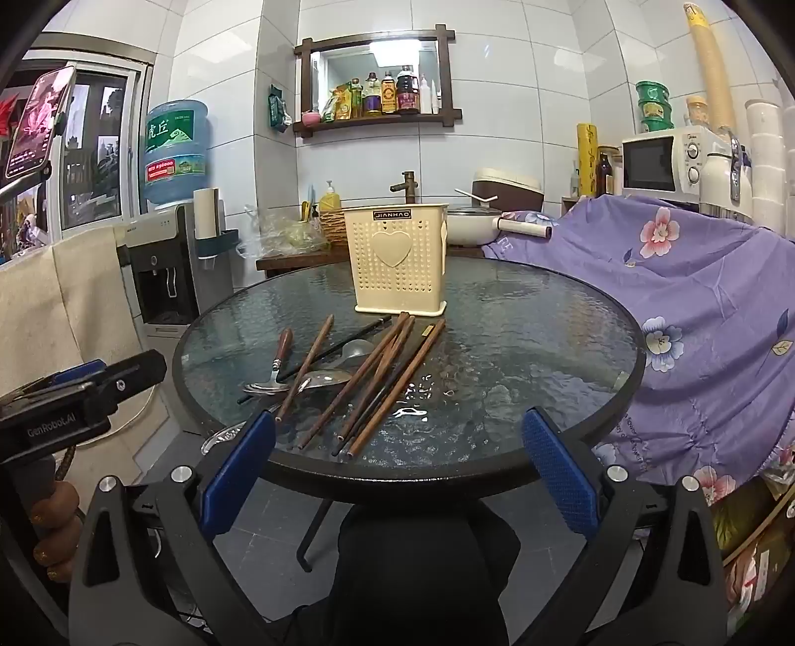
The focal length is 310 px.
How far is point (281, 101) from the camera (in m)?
0.961
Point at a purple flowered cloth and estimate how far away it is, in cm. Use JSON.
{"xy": [650, 243], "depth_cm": 62.8}
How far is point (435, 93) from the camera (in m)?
1.088
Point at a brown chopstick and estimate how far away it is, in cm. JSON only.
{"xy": [329, 321], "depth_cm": 41.6}
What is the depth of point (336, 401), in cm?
24.8
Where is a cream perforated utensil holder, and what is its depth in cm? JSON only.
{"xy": [396, 245], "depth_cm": 40.7}
